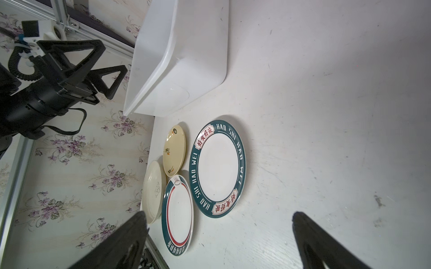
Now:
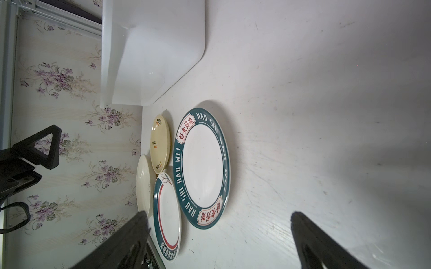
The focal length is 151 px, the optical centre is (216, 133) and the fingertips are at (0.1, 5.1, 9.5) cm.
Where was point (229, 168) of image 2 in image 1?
[245, 165]
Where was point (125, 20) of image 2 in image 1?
[178, 53]
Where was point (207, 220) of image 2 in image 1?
[222, 210]
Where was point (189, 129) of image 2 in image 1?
[207, 137]
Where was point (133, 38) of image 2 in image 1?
[179, 65]
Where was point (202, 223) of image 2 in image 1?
[217, 213]
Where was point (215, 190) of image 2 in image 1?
[230, 185]
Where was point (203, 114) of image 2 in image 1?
[222, 125]
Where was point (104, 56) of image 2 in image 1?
[153, 75]
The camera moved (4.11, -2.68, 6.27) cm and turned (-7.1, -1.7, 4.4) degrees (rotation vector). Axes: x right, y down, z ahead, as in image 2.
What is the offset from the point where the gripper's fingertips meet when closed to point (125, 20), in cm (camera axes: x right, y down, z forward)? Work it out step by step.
Same point in image 1: (178, 53)
Lens distortion: small
Without the rotation = (178, 53) rotated by (7.1, 1.7, -4.4) degrees = (173, 31)
Disparity in x = 173 - 125 = 48 px
Pixels from centre = 173 - 216 = -43 px
Depth = (focal length * move right - pixels from centre * move ahead) / disparity = (151 * 4.11 - (-43) * 6.27) / 48 = (620.61 - (-269.61)) / 48 = 890.22 / 48 = 18.5 cm
Right of the camera ≈ -11.2 cm
Down from the camera ≈ -13.0 cm
Offset = (right, down, depth) - fingertips = (-11.2, -13.0, 18.5) - (0.1, 5.1, 9.5) = (-11.3, -18.1, 9.0) cm
Would closing now pinch that exact spot? no
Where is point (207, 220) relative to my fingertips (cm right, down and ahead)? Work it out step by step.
Same point in image 1: (222, 210)
Lens distortion: small
Without the rotation = (222, 210) rotated by (7.1, 1.7, -4.4) degrees = (231, 187)
Disparity in y = 187 - 220 = -33 px
Pixels from centre = 187 - 133 = 54 px
Depth = (focal length * move down - pixels from centre * move ahead) / disparity = (151 * (-2.68) - 54 * 6.27) / (-33) = (-404.68 - 338.58) / (-33) = -743.26 / (-33) = 22.5 cm
Right of the camera ≈ -1.3 cm
Down from the camera ≈ 12.1 cm
Offset = (right, down, depth) - fingertips = (-1.3, 12.1, 22.5) - (0.1, 5.1, 9.5) = (-1.4, 7.0, 13.0) cm
Would closing now pinch that exact spot? no
